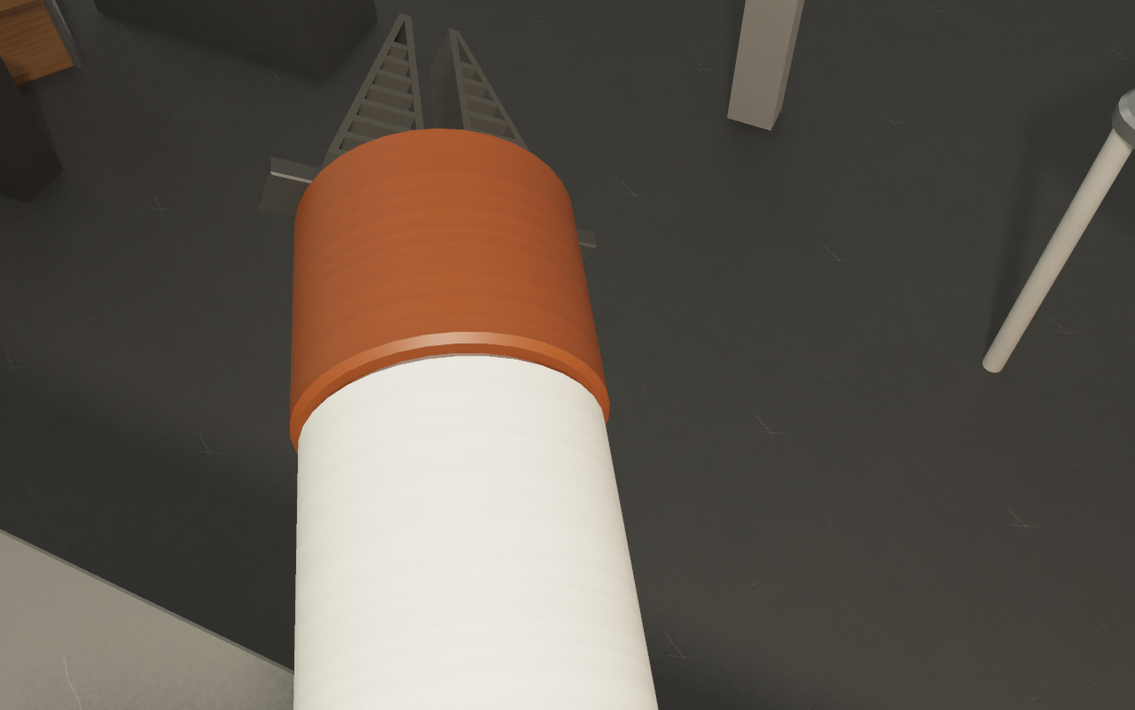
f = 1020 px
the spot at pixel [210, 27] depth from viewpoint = 1812 millimeters
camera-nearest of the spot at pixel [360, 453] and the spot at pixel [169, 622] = The spot at pixel [360, 453]
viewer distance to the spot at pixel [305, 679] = 180 millimeters
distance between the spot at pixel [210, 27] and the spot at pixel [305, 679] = 1847 millimeters
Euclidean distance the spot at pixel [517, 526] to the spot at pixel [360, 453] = 34 millimeters
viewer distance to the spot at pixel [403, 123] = 272 millimeters
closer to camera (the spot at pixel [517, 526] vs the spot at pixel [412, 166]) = The spot at pixel [517, 526]
